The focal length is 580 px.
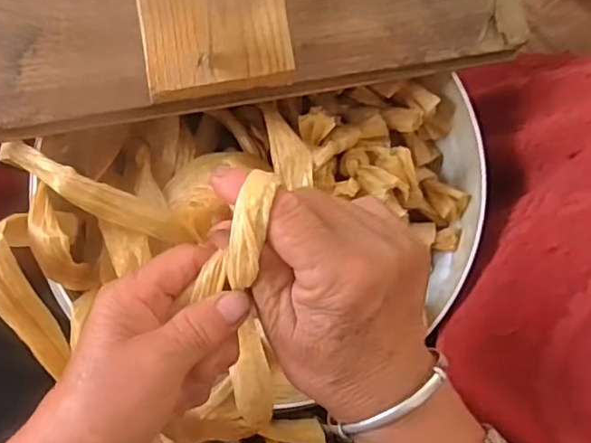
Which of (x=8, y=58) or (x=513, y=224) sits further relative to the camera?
(x=513, y=224)

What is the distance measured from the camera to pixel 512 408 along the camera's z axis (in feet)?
1.183

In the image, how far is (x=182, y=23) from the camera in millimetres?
357

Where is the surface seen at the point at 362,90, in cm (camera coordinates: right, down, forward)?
(4.3, -9.5, 45.6)

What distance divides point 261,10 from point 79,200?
0.163 m

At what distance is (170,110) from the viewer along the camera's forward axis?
378 millimetres

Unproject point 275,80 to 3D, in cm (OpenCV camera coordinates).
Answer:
(-1.7, -8.7, 37.3)

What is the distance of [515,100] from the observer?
1.587ft

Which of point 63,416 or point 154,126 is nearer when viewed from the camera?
point 63,416

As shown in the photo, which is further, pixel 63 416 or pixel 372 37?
pixel 372 37

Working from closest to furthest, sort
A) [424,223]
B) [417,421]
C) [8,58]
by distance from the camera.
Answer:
[417,421] → [8,58] → [424,223]

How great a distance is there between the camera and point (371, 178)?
16.37 inches

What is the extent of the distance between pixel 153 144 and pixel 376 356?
0.243 metres

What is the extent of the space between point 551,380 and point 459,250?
0.358ft

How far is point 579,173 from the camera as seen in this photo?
39.9 cm

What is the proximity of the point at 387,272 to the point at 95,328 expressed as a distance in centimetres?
12.9

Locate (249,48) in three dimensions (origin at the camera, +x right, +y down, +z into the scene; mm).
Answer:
(-32, -105, 364)

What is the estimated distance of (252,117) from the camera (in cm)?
44.9

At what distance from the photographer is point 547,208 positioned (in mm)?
407

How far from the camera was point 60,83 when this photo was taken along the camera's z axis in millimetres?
358

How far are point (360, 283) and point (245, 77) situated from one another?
17.3 centimetres

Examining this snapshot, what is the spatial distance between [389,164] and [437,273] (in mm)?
92

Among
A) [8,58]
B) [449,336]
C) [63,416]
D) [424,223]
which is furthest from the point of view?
[424,223]
